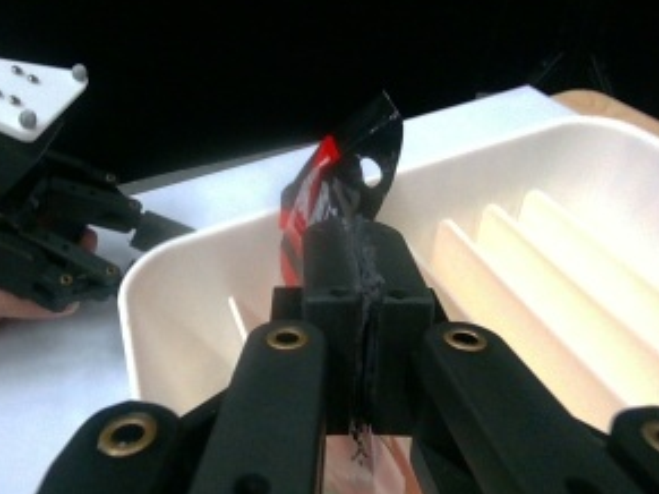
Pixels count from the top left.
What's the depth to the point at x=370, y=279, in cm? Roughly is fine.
9 centimeters

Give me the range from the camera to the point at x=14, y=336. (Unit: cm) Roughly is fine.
27 centimeters

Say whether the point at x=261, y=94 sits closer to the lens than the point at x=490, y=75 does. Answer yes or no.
yes

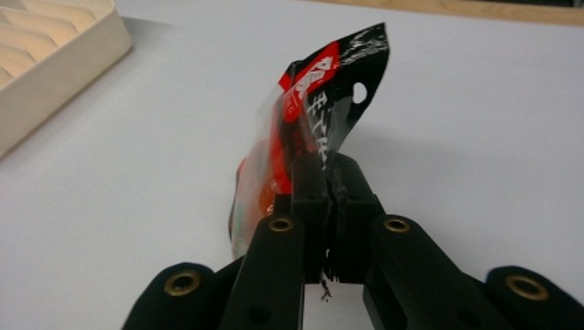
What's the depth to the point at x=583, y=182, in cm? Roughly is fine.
20 centimeters

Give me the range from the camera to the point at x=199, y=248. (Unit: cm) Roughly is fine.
20 centimeters

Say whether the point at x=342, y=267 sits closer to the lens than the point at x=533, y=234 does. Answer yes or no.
yes

